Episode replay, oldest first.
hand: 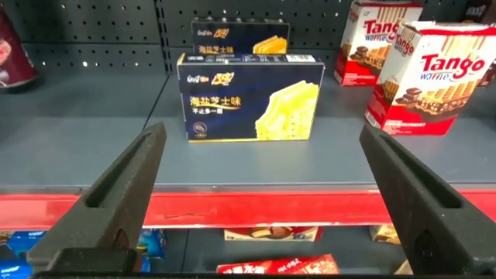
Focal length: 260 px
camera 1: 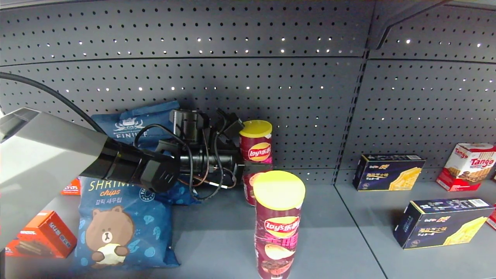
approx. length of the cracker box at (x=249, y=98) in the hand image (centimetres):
15.6
